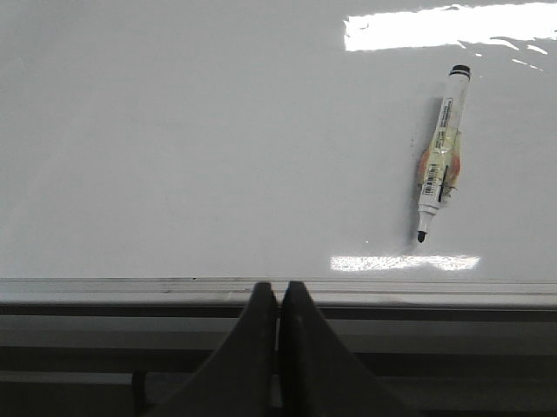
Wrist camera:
camera depth of the board @ (174, 130): 35.4 centimeters
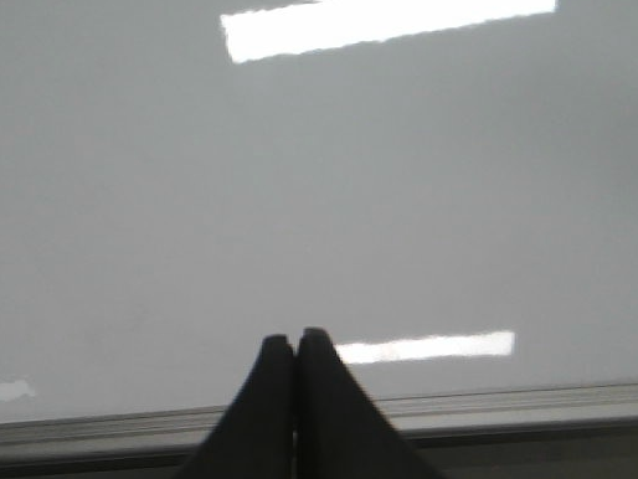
camera depth of the board @ (392, 175): 33.6 centimeters
